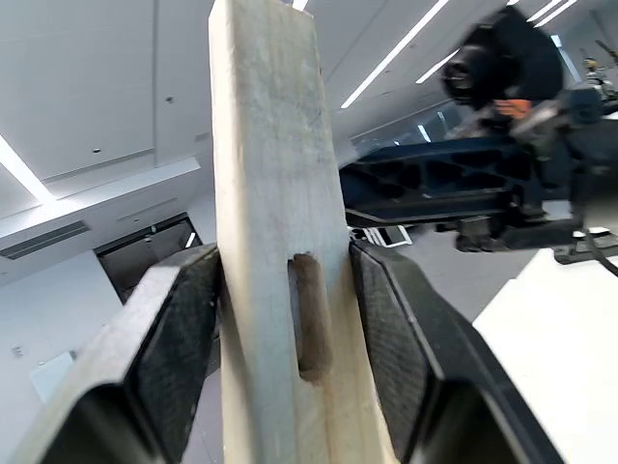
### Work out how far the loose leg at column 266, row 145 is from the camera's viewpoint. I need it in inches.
3.5 inches

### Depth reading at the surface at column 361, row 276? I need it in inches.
3.3 inches

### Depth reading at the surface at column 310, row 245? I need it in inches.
3.4 inches

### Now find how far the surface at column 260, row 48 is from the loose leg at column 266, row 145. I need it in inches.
1.4 inches

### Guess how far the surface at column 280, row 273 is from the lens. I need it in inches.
3.2 inches

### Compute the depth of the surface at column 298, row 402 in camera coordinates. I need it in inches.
3.0 inches

